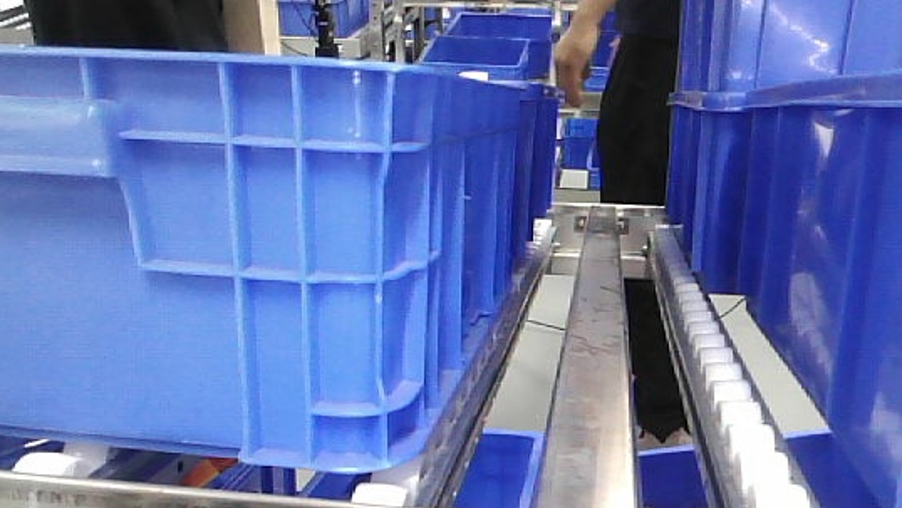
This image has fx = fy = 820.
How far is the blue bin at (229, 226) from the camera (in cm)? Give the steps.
Real span ~ 16.4 cm
Endpoints: (216, 455), (239, 58)
Span in pixels = sqrt((239 - 216)**2 + (455 - 58)**2) = 398 px
Depth = focal length * real span / span in pixels = 820 * 16.4 / 398 = 33.8 cm
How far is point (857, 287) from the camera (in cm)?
36.8
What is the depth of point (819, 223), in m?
0.448
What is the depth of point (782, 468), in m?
0.360
